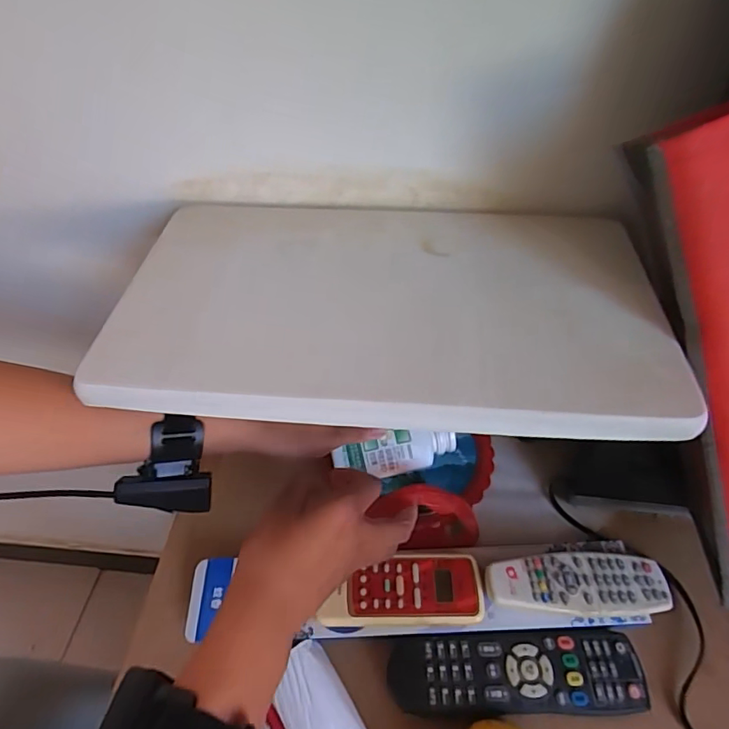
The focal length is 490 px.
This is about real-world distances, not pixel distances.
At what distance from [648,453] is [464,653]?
24.6 centimetres

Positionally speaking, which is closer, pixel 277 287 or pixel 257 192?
pixel 277 287

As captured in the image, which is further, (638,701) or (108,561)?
(108,561)

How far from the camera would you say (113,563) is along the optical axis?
115.8 centimetres

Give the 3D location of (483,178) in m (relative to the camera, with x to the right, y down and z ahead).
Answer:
(0.094, -0.147, 0.386)

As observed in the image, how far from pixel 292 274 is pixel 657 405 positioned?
0.243m

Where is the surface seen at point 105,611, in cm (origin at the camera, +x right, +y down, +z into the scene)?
(-61.9, 59.0, 117.0)

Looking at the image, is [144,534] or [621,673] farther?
[144,534]

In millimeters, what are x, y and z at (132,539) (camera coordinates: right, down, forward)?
(-512, 386, 1080)

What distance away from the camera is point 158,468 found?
371 millimetres

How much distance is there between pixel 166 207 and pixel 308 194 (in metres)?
0.128

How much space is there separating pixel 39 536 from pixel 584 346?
1.257 meters

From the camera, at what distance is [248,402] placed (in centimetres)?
27.4

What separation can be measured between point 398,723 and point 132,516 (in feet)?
2.826

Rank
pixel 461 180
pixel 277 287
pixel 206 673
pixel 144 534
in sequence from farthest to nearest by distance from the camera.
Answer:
pixel 144 534
pixel 461 180
pixel 277 287
pixel 206 673

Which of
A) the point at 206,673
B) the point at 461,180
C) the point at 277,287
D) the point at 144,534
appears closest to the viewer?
the point at 206,673

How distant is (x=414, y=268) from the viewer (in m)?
0.347

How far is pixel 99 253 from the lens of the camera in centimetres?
47.1

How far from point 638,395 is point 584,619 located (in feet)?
0.723

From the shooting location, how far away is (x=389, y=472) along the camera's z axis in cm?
45.3

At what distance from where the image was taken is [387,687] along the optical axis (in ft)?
1.209

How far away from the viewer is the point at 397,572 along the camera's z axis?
0.398m

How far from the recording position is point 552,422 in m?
0.259
